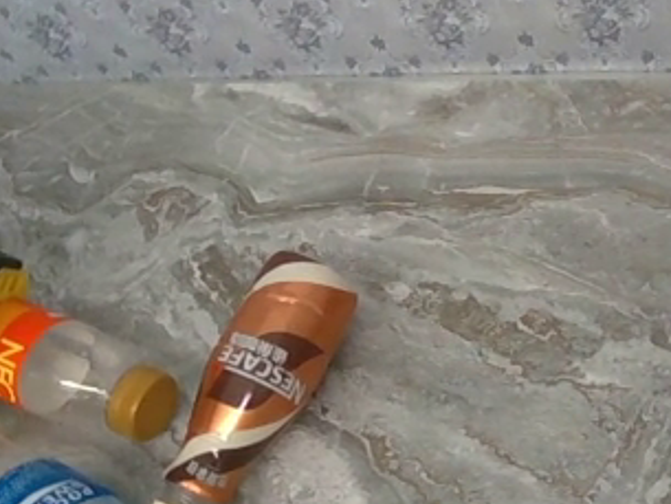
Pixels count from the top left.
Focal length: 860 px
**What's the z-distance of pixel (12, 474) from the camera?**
Somewhere near 44.9 cm.

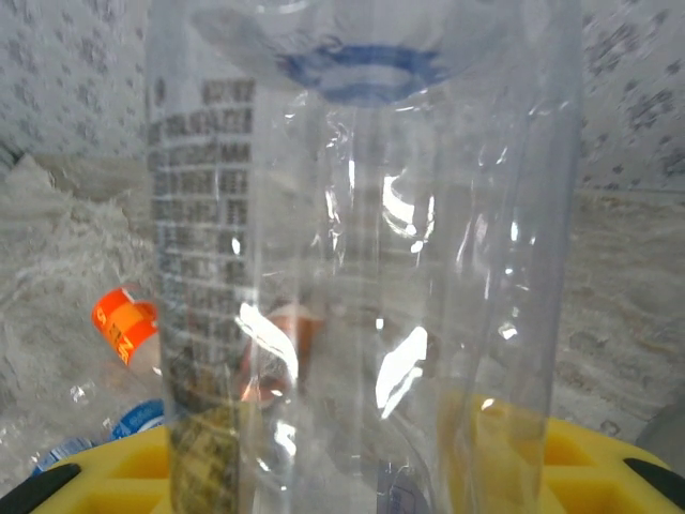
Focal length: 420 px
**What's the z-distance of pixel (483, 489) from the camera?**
Somewhere near 6.5 cm.

